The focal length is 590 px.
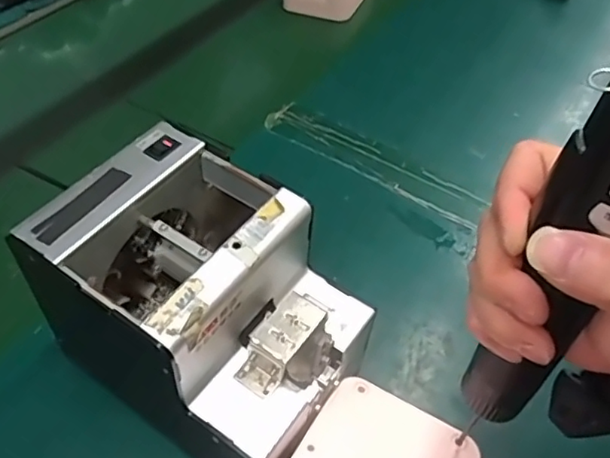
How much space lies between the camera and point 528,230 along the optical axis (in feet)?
0.765

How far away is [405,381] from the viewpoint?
44.0 cm

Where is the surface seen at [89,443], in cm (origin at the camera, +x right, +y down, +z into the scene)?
(-14.6, 14.6, 40.5)

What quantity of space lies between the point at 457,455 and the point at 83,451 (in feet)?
0.803

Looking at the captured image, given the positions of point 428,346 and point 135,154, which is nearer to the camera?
point 135,154

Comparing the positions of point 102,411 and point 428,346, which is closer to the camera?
point 102,411

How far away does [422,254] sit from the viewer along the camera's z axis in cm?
51.6

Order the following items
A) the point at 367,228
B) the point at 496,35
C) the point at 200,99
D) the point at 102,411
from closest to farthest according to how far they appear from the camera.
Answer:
the point at 102,411, the point at 367,228, the point at 496,35, the point at 200,99

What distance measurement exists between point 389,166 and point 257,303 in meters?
0.260

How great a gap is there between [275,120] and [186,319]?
14.30 inches

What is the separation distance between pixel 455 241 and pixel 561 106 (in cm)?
25.0

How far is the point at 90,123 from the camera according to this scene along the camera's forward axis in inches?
30.93

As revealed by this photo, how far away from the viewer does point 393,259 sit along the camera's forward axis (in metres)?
0.513

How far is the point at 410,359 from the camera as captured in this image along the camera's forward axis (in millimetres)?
451

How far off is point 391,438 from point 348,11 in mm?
580

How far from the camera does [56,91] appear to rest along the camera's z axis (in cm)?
90.4

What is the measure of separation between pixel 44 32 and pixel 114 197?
0.613 metres

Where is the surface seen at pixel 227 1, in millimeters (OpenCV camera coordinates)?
(-137, -404, 1046)

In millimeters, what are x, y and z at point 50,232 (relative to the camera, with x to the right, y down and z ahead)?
(-140, 2, 327)

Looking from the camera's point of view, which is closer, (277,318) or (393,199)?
(277,318)

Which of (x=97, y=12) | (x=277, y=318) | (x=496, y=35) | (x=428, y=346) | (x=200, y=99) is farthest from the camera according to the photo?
(x=200, y=99)

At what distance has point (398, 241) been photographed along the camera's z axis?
1.724 feet

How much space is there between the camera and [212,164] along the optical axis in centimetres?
38.2
